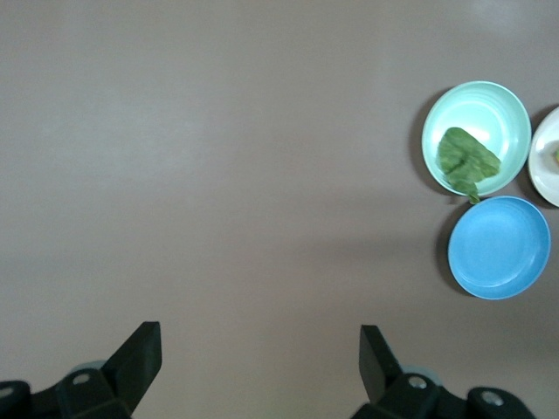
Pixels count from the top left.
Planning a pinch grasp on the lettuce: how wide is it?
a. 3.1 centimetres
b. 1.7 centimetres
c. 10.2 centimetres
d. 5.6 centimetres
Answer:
c
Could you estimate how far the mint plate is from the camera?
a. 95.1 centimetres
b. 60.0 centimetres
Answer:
b
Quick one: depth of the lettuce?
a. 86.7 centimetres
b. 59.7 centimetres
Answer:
b
